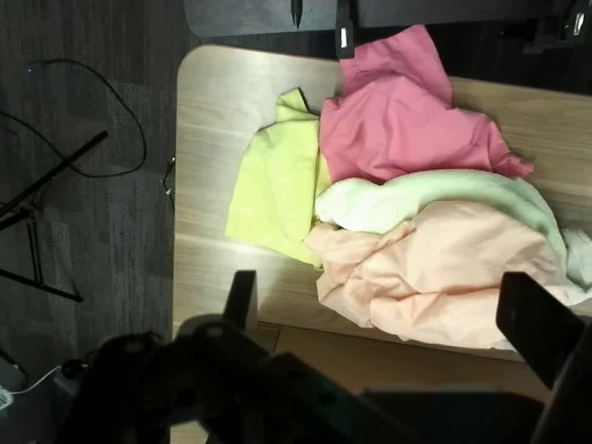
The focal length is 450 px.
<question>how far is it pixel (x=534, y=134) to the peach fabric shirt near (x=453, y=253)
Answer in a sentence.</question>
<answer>A straight line from pixel (x=534, y=134) to the peach fabric shirt near (x=453, y=253) would be 185 millimetres long.</answer>
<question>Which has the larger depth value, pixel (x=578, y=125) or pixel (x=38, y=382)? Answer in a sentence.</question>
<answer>When pixel (x=578, y=125) and pixel (x=38, y=382) are compared by camera distance, the farther is pixel (x=38, y=382).</answer>
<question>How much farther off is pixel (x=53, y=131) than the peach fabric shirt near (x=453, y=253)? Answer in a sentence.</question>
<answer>Seen from the camera, pixel (x=53, y=131) lies further off than the peach fabric shirt near (x=453, y=253) by about 969 millimetres.</answer>
